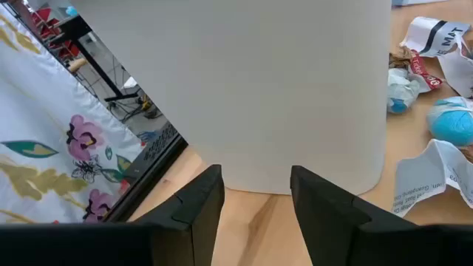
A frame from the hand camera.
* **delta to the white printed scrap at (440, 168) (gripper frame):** Right by 0.153 meters, down by 0.035 meters, forward by 0.075 meters.
